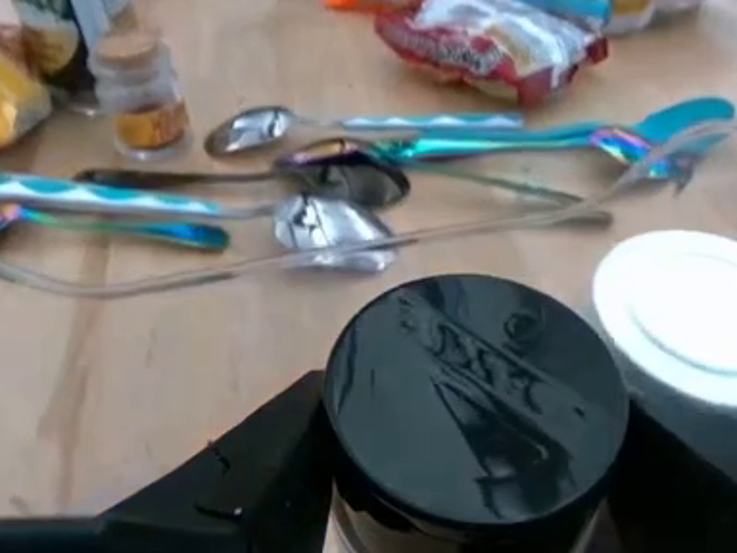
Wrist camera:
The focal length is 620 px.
What's the range from the camera to the black cap at (471, 400)?
(A) 1.7 inches (B) 3.4 inches
(B) 3.4 inches
Tell me the distance from the viewpoint to pixel (415, 144).
(A) 13.1 inches (B) 8.6 inches
(A) 13.1 inches
Which one is more in the foreground, pixel (463, 258) or the white-lidded jar at (713, 323)?
(A) the white-lidded jar at (713, 323) (B) pixel (463, 258)
(A) the white-lidded jar at (713, 323)
